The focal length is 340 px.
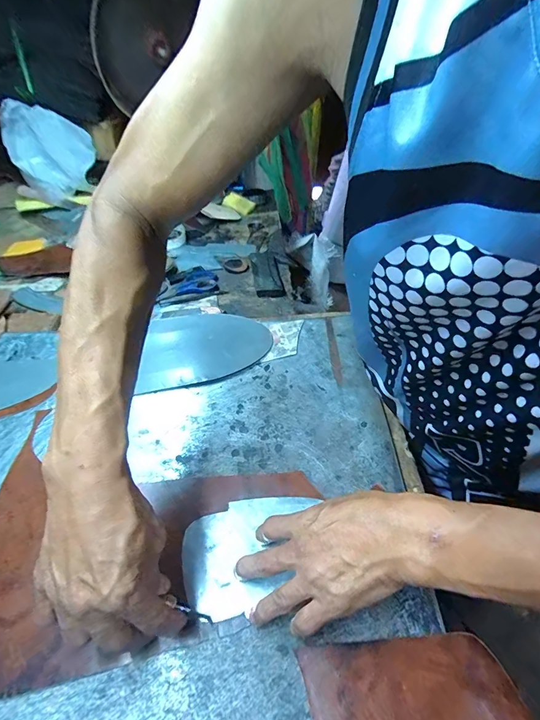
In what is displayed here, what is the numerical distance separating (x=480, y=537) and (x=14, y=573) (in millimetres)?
400

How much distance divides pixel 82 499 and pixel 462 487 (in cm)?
43.2

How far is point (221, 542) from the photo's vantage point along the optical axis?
1.103ft

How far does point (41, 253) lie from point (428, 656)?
37.07 inches

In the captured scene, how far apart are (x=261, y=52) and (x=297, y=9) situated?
0.088 ft

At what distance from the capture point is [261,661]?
0.898ft

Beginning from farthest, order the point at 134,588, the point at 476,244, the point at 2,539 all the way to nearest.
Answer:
the point at 2,539 > the point at 134,588 > the point at 476,244

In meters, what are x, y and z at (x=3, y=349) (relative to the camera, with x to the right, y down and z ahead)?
(-0.420, -0.015, 0.548)

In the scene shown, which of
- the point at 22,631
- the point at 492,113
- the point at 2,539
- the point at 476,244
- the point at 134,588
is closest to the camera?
the point at 492,113

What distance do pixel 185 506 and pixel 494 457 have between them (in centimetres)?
30.8

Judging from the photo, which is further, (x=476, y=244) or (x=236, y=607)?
(x=236, y=607)

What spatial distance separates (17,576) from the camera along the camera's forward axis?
32.2 centimetres

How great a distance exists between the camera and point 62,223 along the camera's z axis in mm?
938

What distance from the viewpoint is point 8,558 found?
0.33 metres

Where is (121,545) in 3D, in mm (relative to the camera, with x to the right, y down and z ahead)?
(-102, 128, 234)

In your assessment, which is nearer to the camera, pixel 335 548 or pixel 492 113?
pixel 492 113

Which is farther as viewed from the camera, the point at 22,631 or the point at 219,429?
the point at 219,429

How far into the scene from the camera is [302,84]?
0.711 ft

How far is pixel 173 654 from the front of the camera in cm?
27.8

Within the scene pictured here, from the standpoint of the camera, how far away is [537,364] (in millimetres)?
224

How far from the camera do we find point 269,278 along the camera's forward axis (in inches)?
27.43

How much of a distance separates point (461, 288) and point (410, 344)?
109 millimetres

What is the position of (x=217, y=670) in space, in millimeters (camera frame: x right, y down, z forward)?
(-42, 250, 272)
